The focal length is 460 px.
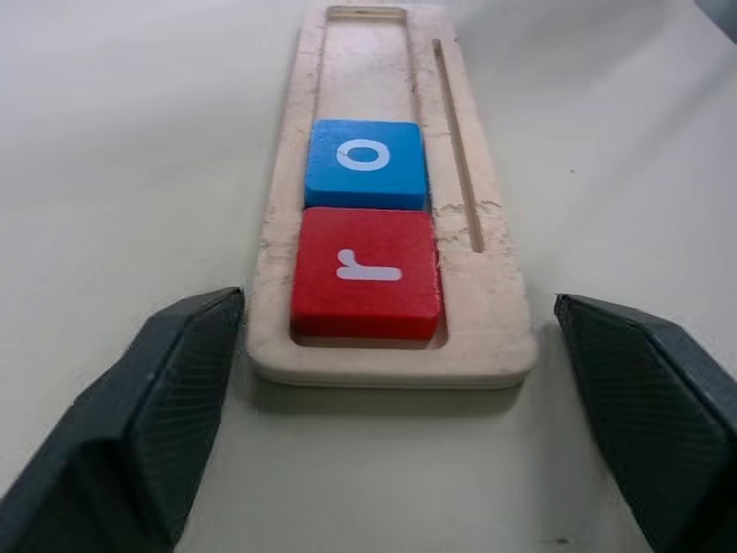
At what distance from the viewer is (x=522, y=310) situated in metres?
0.096

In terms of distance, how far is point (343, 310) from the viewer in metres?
0.089

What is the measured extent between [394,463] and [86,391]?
0.174ft

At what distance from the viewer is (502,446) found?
8.8 cm

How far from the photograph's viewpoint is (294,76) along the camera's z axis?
15.5cm

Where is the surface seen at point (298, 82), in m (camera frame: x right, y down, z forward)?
(-0.024, -0.066, 0.153)

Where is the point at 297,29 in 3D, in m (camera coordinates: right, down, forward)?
(-0.030, -0.105, 0.191)

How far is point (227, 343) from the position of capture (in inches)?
3.54

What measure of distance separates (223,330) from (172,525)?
3.3 centimetres

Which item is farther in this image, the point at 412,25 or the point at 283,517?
the point at 412,25

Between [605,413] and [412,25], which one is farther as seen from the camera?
[412,25]

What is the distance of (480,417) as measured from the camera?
92 millimetres

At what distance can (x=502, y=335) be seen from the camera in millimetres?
92

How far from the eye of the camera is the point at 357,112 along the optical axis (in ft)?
0.488

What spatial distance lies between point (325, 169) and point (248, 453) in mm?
68

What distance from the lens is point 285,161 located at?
125 mm

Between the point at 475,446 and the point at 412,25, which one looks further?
the point at 412,25

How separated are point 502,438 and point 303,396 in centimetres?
4.0

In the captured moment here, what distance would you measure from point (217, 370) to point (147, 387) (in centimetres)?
1.8

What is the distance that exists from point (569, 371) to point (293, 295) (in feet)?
0.200

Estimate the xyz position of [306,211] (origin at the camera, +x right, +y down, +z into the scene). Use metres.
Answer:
(-0.015, -0.016, 0.106)
